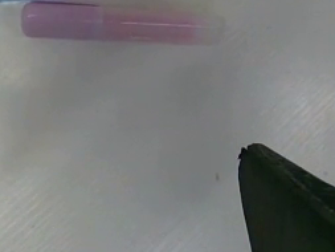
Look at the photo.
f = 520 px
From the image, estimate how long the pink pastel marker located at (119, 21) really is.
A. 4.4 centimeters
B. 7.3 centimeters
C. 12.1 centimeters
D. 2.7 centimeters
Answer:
C.
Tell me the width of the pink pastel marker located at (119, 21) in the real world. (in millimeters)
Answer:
20 millimeters.
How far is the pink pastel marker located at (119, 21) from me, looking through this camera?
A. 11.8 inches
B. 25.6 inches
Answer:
A.
